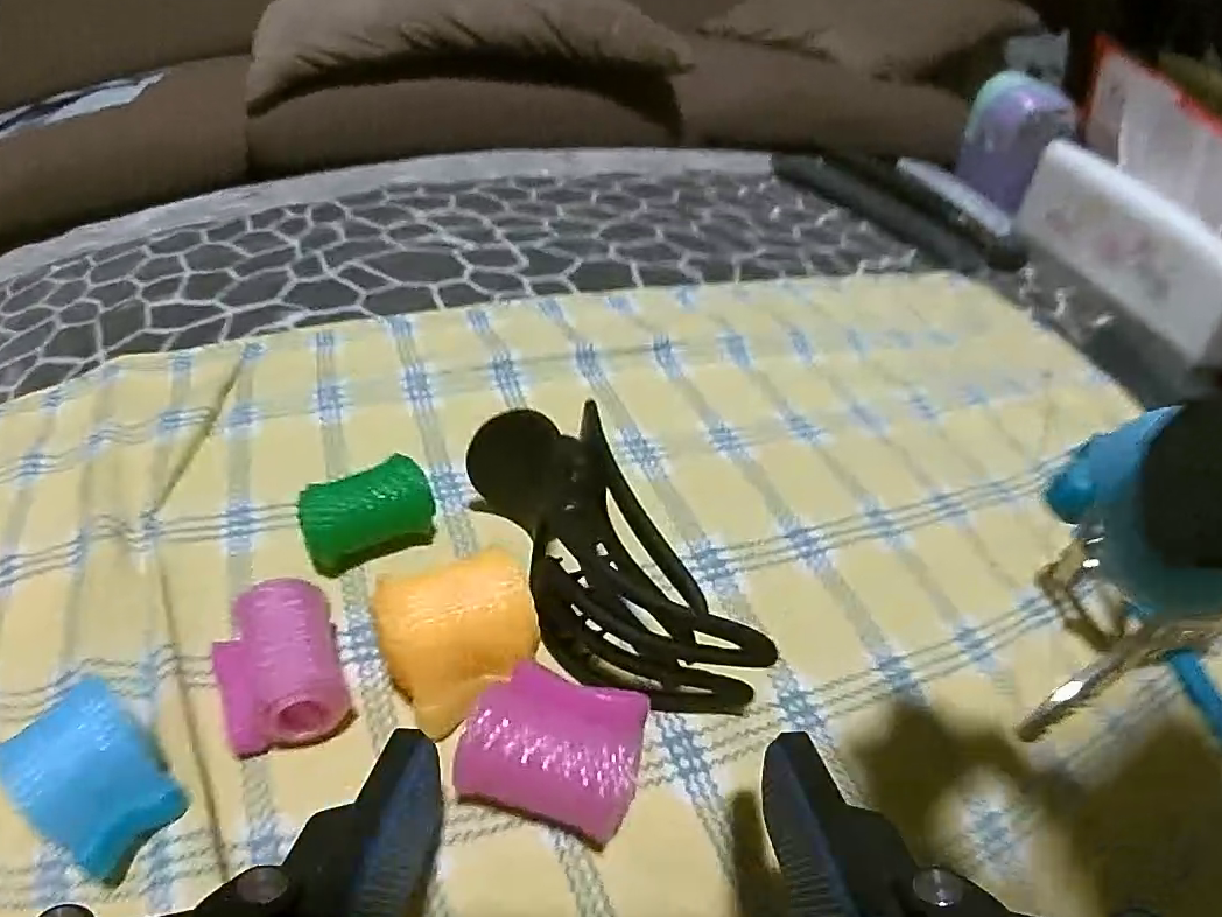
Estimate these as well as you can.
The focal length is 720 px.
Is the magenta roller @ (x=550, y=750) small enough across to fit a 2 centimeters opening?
No.
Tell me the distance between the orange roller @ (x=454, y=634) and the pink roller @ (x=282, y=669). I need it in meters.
About 0.035 meters.
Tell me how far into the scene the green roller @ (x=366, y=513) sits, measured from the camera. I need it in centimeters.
About 16.5 centimeters.
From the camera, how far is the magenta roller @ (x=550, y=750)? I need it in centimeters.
About 12.3 centimeters.
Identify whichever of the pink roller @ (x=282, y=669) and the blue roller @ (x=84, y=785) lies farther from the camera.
The pink roller.
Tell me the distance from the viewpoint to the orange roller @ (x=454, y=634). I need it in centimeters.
About 13.6 centimeters.
